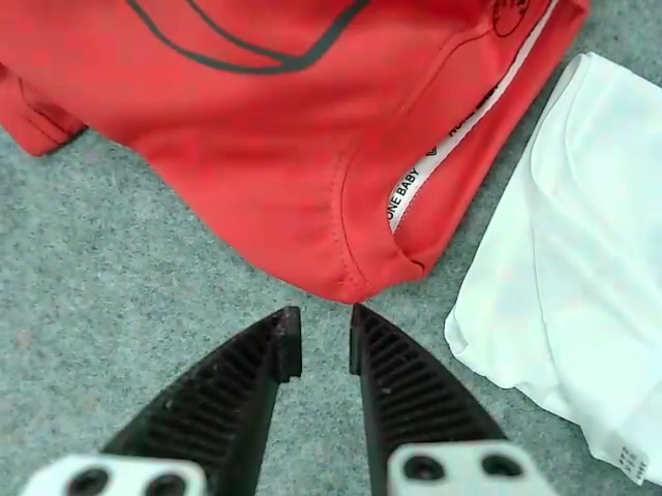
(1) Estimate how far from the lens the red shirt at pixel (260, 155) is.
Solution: 17.6 centimeters.
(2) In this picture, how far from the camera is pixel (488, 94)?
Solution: 17.3 centimeters.
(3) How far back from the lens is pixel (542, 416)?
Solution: 21.4 centimeters.
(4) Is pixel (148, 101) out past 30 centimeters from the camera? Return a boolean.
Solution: False
